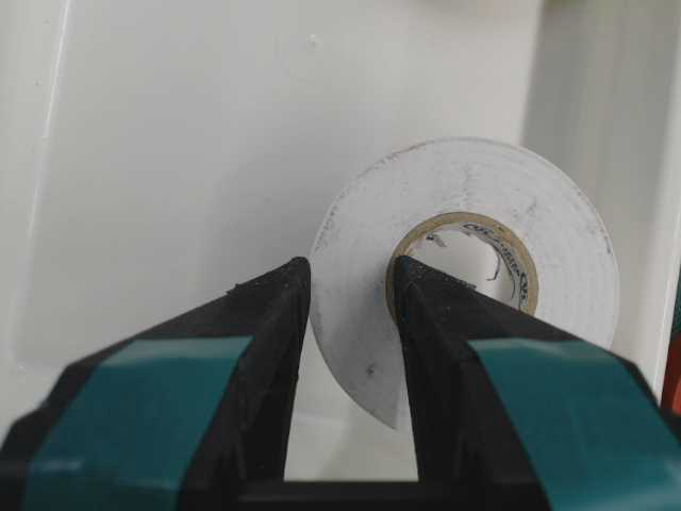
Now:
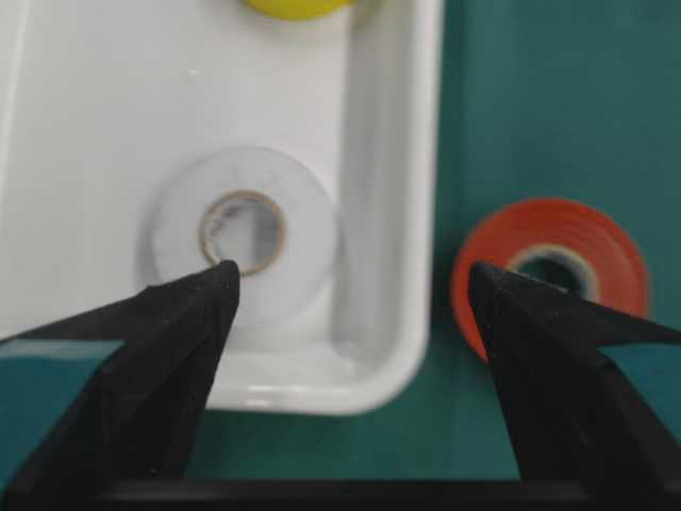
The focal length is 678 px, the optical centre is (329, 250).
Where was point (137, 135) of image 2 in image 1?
[236, 122]
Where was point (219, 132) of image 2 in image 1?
[352, 132]
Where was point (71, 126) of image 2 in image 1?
[144, 97]
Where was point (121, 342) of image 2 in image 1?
on the gripper
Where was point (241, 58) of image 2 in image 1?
[391, 25]
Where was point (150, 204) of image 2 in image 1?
[248, 223]
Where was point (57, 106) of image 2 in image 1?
[126, 67]
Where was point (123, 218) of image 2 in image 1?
[210, 238]
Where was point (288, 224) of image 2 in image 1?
hidden
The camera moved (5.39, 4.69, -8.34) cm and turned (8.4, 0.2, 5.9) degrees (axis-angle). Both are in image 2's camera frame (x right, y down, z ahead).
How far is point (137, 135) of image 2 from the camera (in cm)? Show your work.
Same point in image 1: (236, 122)
Lens distortion: small
Without the rotation = (236, 122) rotated by (-8.4, -0.2, -5.9) degrees = (228, 233)
Parallax in y = 233 - 135 = 98 px
Pixels from centre = 233 - 250 = -17 px
Depth = (focal length · move down - pixels from centre · move ahead) / parallax = (678 · 4.69 - (-17) · (-8.34)) / 98 = (3179.82 - 141.78) / 98 = 3038.04 / 98 = 31.0 cm
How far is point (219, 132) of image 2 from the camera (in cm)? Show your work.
Same point in image 1: (352, 132)
Lens distortion: small
Without the rotation = (352, 132) rotated by (-8.4, -0.2, -5.9) degrees = (342, 231)
Parallax in x = 342 - 219 = 123 px
Pixels from centre = 342 - 329 = 13 px
Depth = (focal length · move right - pixels from centre · move ahead) / parallax = (678 · 5.39 - 13 · (-8.34)) / 123 = (3654.42 - (-108.42)) / 123 = 3762.84 / 123 = 30.6 cm
